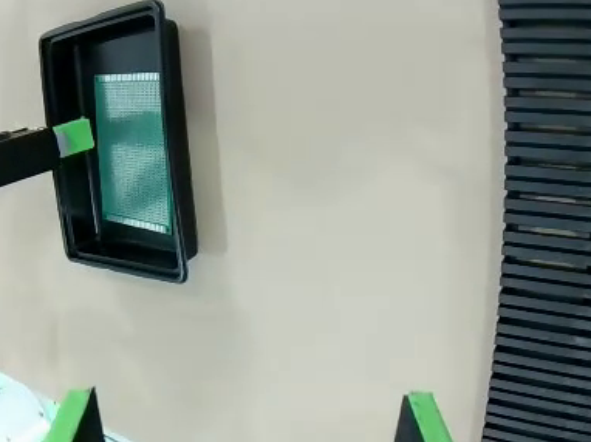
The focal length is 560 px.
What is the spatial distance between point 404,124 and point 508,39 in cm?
7.9

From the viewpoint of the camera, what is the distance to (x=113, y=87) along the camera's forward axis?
1.318 ft

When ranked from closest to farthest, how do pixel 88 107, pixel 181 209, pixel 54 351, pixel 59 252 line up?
pixel 181 209
pixel 88 107
pixel 59 252
pixel 54 351

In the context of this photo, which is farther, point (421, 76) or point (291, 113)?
point (291, 113)

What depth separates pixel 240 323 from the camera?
391 millimetres

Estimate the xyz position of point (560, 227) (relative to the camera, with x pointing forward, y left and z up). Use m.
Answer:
(0.238, -0.124, -0.002)

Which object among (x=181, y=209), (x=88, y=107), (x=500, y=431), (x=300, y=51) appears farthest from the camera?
(x=88, y=107)

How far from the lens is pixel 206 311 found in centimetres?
40.5

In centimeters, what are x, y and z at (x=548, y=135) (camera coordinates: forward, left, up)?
(23.3, -11.6, 4.0)

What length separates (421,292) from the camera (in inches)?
12.23

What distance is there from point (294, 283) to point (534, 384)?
163 millimetres

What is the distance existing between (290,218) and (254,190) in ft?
0.102

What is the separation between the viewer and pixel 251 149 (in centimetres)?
35.0

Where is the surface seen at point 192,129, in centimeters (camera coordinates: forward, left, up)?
(37.1, 7.0, 6.4)

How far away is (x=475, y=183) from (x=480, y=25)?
3.20 inches

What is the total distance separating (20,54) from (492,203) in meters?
0.430

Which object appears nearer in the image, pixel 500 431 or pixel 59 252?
pixel 500 431

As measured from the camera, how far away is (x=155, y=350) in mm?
449

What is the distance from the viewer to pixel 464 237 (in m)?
0.289

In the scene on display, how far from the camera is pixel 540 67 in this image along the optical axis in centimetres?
22.7

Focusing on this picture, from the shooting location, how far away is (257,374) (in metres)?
0.393

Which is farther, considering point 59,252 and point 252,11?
point 59,252

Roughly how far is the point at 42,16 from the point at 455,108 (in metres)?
0.365
